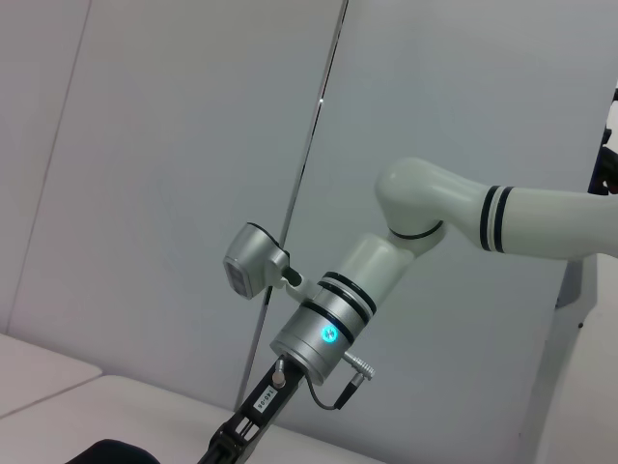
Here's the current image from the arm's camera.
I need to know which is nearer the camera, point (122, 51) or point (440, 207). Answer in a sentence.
Point (440, 207) is closer.
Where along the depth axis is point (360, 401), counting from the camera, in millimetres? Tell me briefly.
Looks like 835 millimeters.
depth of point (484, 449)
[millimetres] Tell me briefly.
Roughly 807 millimeters from the viewpoint.
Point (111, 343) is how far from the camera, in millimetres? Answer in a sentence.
The camera is 899 millimeters from point (111, 343).
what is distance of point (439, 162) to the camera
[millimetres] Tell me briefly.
Depth: 820 millimeters.
